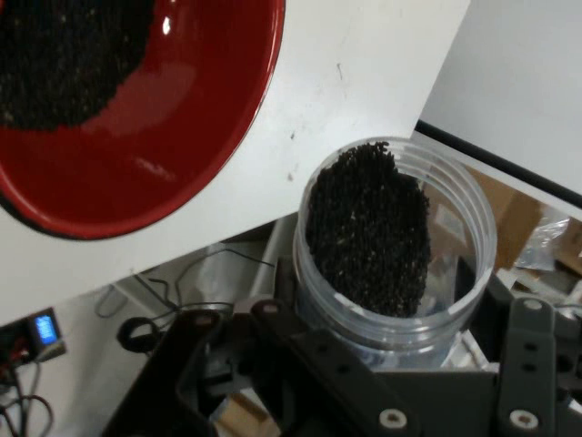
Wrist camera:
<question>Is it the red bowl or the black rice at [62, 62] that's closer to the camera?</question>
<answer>The black rice is the nearer one.</answer>
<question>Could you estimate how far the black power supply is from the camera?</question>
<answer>The black power supply sits about 68 cm away.</answer>
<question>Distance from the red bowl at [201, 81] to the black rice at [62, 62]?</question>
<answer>It comes to 7 cm.</answer>
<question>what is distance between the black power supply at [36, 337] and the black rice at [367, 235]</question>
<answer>Best guess: 61 cm.</answer>
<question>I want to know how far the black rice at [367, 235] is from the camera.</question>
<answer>The camera is 19 cm from the black rice at [367, 235].</answer>
